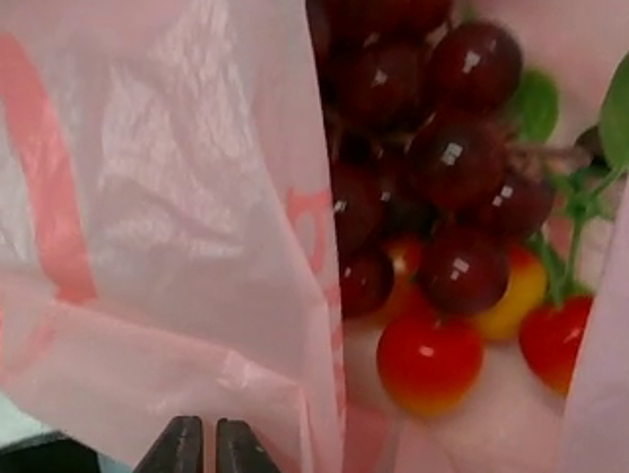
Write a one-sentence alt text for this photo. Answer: Dark grapes and small red-and-yellow fruits with green leaves sit inside an open pink plastic bag.
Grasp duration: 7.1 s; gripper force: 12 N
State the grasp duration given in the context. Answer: 7.1 s
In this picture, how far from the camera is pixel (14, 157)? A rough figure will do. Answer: It's about 15 cm away.
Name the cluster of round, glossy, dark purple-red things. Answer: A bunch of grapes
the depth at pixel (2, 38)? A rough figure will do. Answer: Close to 16 cm.
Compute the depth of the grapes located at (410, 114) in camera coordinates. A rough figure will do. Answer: I'd estimate 18 cm.
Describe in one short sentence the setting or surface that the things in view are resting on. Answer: They are resting in a pale pink, translucent plastic bag.
